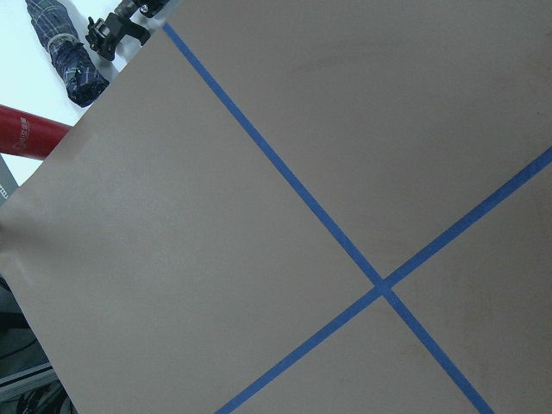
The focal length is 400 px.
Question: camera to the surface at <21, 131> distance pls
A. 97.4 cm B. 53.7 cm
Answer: B

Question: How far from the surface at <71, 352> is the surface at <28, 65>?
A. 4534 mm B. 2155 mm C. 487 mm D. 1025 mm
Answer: C

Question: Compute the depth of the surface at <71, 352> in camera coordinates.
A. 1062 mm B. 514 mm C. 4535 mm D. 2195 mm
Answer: B

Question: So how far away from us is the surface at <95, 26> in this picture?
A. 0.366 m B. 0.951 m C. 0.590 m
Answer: C

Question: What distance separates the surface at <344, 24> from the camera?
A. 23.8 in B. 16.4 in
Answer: B

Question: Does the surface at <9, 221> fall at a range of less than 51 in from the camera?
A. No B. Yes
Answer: B

